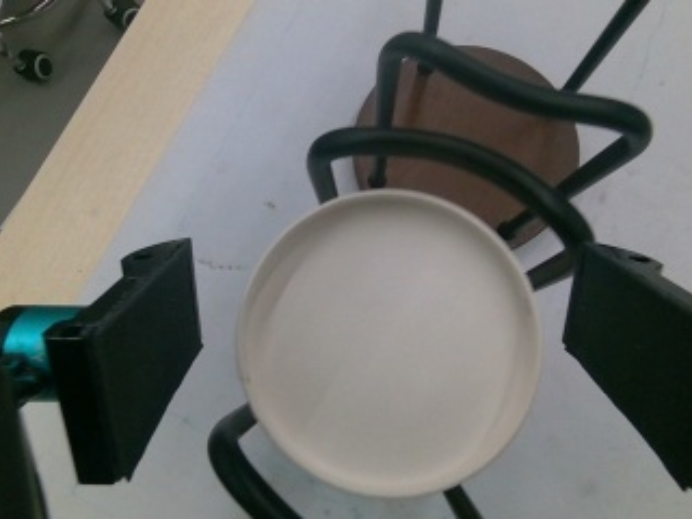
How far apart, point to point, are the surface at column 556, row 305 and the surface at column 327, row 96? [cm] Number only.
15
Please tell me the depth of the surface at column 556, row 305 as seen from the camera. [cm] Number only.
22
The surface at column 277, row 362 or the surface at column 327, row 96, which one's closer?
surface at column 277, row 362
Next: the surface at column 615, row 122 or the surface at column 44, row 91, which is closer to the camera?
surface at column 615, row 122
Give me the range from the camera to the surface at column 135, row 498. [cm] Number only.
21
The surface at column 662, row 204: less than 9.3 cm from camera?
no
